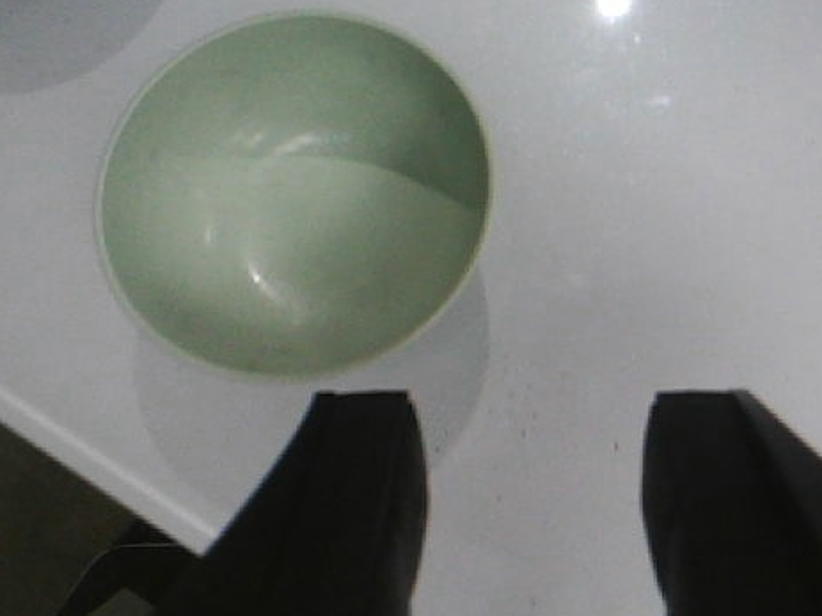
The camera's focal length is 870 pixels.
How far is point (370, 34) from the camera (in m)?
0.306
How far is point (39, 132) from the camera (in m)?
0.369
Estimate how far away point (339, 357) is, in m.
0.299
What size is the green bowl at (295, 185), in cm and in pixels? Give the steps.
True span ≈ 12.8 cm
Opposite edges: (100, 193), (487, 193)
Span in the image = 487 − 100 = 387 px
